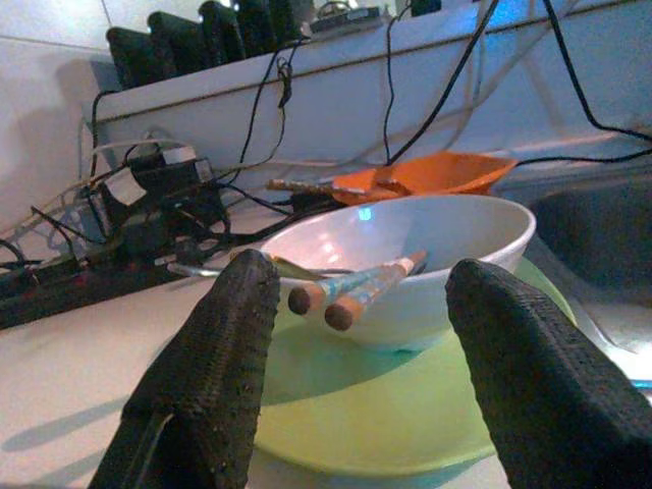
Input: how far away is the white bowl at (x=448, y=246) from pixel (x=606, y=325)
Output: 10.1 centimetres
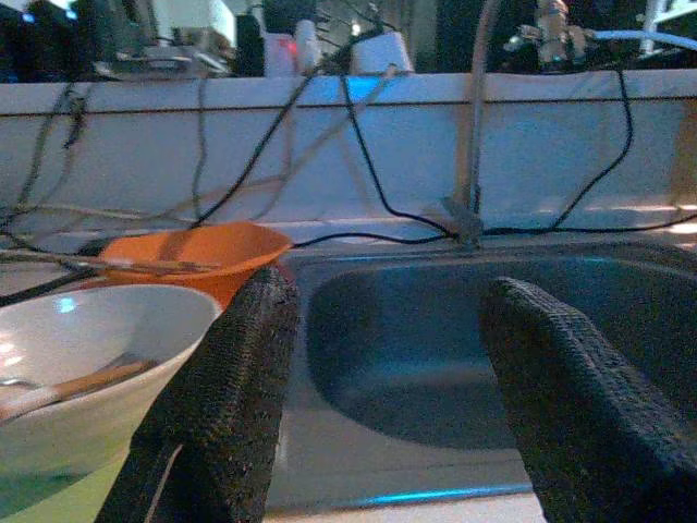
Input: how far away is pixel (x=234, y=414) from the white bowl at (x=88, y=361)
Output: 27.5 centimetres
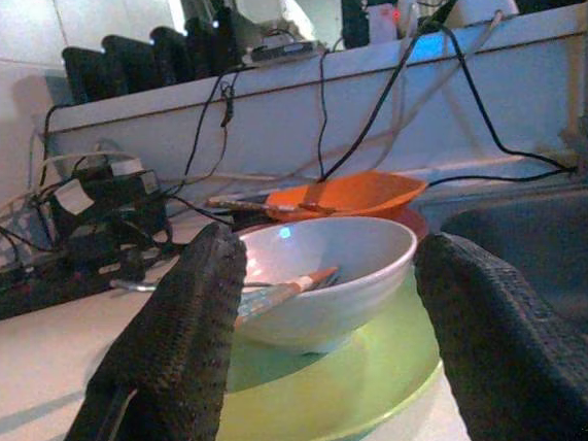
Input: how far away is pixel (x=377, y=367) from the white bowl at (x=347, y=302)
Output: 5.4 centimetres
